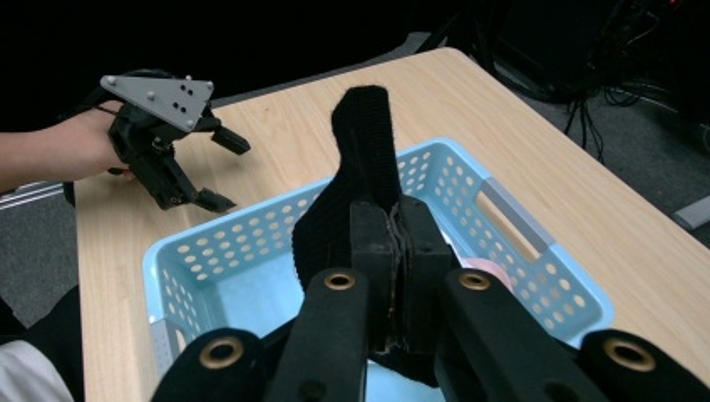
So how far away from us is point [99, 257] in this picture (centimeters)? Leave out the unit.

36.7

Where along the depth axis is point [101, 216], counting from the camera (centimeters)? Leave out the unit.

39.7

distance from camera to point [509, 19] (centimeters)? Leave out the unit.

163.0

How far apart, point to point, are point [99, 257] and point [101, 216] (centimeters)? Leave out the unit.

5.4

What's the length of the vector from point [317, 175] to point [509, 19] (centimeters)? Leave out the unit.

160.8

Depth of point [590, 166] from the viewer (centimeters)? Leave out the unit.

46.1

